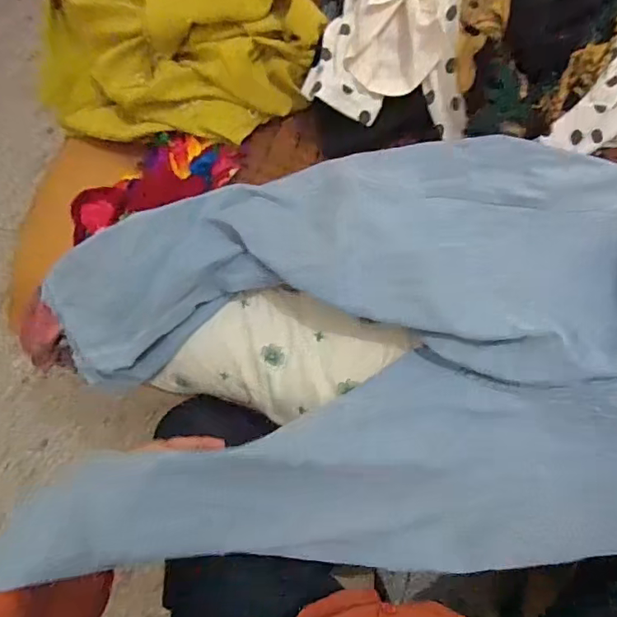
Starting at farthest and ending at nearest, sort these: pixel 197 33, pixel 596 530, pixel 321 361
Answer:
pixel 197 33 → pixel 321 361 → pixel 596 530

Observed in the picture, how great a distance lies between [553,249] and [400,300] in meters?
0.165

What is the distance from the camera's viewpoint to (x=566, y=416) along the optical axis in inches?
15.69

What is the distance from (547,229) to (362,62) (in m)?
0.260

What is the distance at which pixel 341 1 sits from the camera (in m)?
0.644

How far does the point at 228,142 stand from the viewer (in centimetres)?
60.2

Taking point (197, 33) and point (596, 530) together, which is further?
point (197, 33)

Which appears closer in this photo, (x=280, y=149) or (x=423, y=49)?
(x=423, y=49)

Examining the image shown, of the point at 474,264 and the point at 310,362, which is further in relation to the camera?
the point at 310,362

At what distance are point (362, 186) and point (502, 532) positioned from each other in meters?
0.359

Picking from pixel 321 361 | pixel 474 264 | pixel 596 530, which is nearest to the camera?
pixel 596 530

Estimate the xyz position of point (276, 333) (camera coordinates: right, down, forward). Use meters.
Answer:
(-0.030, 0.030, 0.527)

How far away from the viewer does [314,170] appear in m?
0.556

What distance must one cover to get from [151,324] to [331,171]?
247mm

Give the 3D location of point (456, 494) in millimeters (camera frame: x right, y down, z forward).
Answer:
(135, 170, 412)

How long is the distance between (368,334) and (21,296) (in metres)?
0.426

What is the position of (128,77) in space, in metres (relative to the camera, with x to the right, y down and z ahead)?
(-0.201, -0.259, 0.650)

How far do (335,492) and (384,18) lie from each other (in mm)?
473

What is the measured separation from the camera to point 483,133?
517 millimetres

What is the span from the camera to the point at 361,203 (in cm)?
50.6

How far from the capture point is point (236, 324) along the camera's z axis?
21.27 inches

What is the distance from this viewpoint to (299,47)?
0.570 meters

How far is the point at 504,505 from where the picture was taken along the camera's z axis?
0.402 metres
